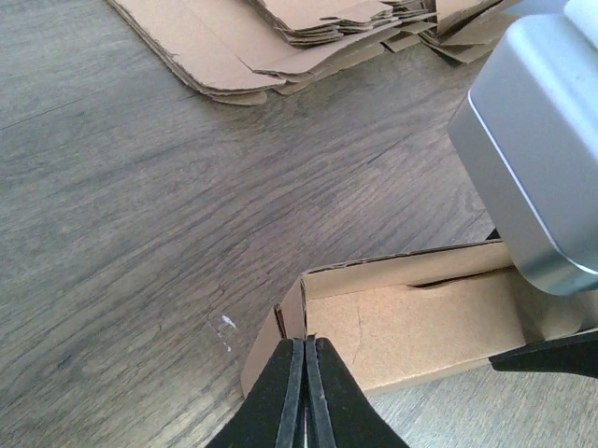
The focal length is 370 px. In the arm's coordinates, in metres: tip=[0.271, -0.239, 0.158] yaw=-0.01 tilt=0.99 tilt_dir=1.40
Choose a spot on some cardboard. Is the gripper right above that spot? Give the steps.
Cardboard: pixel (416, 317)
Spot straight below the gripper: (244, 407)
Error right in the picture: about 0.041 m
Error up in the picture: about 0.016 m
Picture right, in the arm's axes = (cos(yaw), sin(yaw)) = (cos(-0.01), sin(-0.01)) = (1.000, -0.010)
Picture up, in the arm's axes = (-sin(yaw), cos(yaw)) = (0.010, 1.000)
Move = error right * picture right + error up * picture up = 0.041 * (1.000, -0.010) + 0.016 * (0.010, 1.000) = (0.041, 0.016) m
Goal = tip + move = (0.271, -0.239) + (0.041, 0.016) = (0.312, -0.223) m
Length of the move = sqrt(0.041^2 + 0.016^2) = 0.044 m
Lined up (within 0.02 m)? 0.044 >= 0.02, so no
